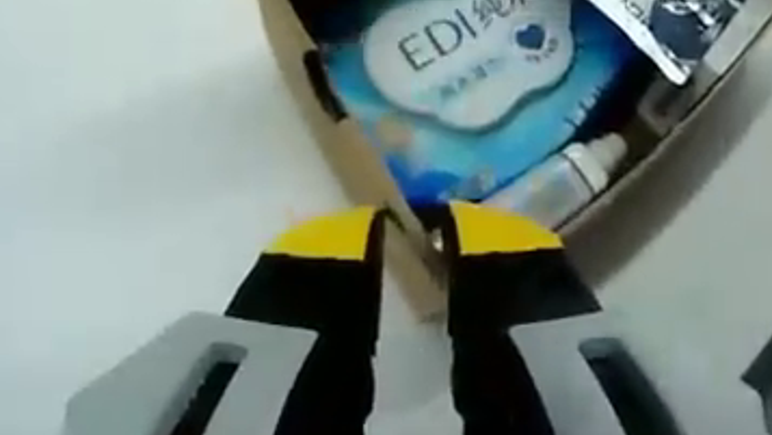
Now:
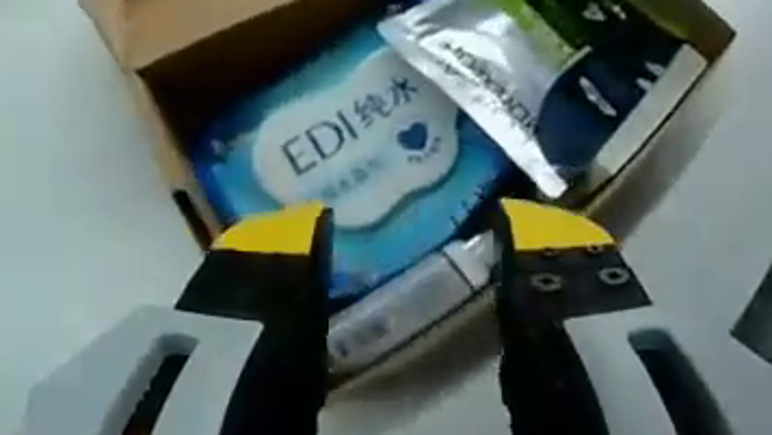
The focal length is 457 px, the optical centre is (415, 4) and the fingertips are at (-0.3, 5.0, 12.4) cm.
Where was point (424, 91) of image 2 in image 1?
out of view
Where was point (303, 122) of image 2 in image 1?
[421, 19]
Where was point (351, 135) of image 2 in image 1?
[469, 33]
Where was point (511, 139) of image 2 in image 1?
[633, 30]
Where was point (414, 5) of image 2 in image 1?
out of view
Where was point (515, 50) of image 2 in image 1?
out of view
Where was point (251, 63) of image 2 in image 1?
out of view
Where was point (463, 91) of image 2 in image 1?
out of view
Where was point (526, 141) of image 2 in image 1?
[644, 34]
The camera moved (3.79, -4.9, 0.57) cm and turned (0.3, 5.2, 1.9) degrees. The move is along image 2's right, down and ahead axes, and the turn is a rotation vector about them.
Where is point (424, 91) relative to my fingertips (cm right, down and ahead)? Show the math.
Same point in image 1: out of view, so can't triangulate
Estimated depth ≈ 23.0 cm
Right of the camera = (x - centre x) · depth / focal length = (424 - 415) · 23.0 / 457 = 0.5 cm
Down from the camera = (y - centre y) · depth / focal length = (91 - 4) · 23.0 / 457 = 4.4 cm
From the fingertips = (right, down, depth) - fingertips = (0.5, 4.4, 23.0) - (-0.3, 5.0, 12.4) = (0.8, -0.6, 10.6) cm
Would the fingertips close on that exact spot? no
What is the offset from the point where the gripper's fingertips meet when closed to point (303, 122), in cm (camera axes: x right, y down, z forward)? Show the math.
Same point in image 1: (421, 19)
Lens distortion: small
With the camera's turn undone = (421, 19) rotated by (-0.3, -5.2, -1.9) degrees = (380, 22)
Disparity in y = 22 - 122 = -100 px
Pixels from centre = 22 - 4 = 18 px
Depth = (focal length · move down - pixels from centre · move ahead) / disparity = (457 · (-4.9) - 18 · 0.57) / (-100) = (-2239.3 - 10.26) / (-100) = -2249.56 / (-100) = 22.5 cm
Right of the camera ≈ -5.7 cm
Down from the camera ≈ 6.0 cm
From the fingertips = (right, down, depth) - fingertips = (-5.7, 6.0, 22.5) - (-0.3, 5.0, 12.4) = (-5.4, 1.0, 10.1) cm
Would the fingertips close on that exact spot? no
